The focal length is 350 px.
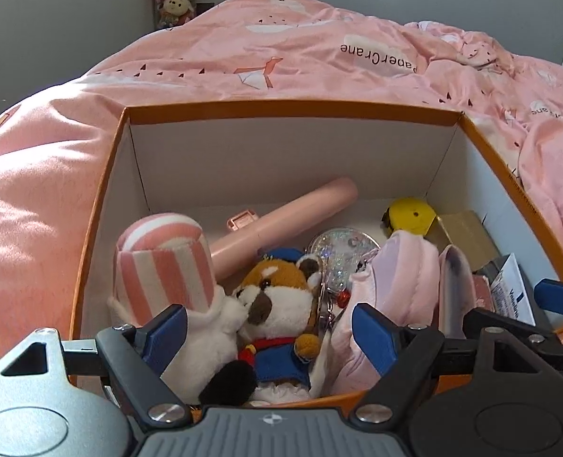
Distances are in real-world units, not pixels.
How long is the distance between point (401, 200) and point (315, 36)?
0.500 m

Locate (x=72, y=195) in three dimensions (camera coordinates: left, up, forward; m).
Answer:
(0.144, 0.023, 0.214)

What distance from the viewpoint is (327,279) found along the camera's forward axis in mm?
284

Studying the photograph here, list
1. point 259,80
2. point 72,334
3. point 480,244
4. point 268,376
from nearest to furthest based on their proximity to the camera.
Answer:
point 72,334 → point 268,376 → point 480,244 → point 259,80

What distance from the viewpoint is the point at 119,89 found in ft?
1.101

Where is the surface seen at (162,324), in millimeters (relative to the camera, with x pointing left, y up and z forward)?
(41, -33, 114)

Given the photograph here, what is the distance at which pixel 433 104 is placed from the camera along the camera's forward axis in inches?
17.48

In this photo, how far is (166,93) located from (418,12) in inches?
76.80

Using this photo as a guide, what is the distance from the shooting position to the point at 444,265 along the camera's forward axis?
188 millimetres

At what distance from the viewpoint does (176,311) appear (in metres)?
0.127

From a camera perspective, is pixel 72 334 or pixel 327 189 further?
pixel 327 189

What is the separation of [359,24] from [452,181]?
2.040 feet

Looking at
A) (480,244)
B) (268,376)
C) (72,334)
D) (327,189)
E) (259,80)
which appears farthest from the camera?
(259,80)

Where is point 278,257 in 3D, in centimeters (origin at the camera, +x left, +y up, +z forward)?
(0.2, -2.1, 25.0)

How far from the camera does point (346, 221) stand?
33.2 centimetres

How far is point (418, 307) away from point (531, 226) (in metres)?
0.147

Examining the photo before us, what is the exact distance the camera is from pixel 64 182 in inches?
8.39

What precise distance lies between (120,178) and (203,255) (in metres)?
0.098

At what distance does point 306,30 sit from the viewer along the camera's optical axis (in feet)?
2.256

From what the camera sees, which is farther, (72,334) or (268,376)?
(268,376)

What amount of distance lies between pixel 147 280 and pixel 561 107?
1.077m

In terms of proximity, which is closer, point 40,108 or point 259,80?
point 40,108

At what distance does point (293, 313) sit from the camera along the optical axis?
0.206 metres
